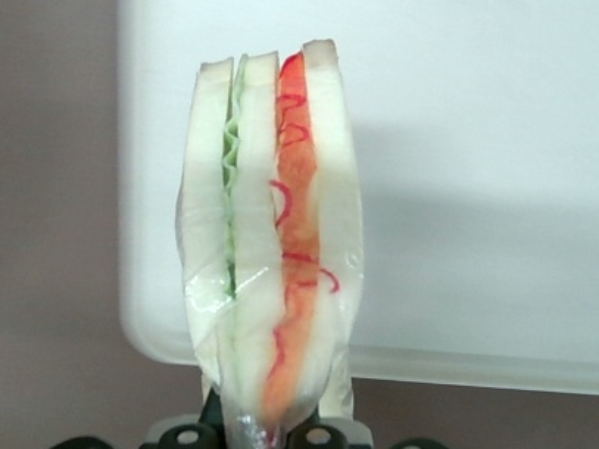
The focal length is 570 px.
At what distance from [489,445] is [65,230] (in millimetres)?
328

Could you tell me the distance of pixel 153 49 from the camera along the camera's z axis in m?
0.345

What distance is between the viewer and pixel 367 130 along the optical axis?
1.160ft

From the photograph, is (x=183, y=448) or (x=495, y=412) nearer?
(x=183, y=448)

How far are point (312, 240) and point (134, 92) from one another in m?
0.241

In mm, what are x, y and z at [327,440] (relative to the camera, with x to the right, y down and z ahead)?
(6, 44, 116)

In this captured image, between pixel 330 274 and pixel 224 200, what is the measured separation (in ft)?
0.119

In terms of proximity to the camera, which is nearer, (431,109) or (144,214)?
(431,109)

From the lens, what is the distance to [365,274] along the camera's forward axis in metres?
0.377

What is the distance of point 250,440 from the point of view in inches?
5.16

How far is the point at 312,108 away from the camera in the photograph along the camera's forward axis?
177mm

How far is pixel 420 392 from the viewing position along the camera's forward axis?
0.397 m

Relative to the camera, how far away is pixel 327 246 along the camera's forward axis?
154 mm

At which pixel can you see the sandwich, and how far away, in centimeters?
[270, 277], 14.9 centimeters

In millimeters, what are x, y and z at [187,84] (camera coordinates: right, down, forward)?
(-68, -86, 350)

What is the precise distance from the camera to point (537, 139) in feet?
1.150

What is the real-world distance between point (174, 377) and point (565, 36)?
13.27 inches

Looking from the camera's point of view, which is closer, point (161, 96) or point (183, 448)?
point (183, 448)
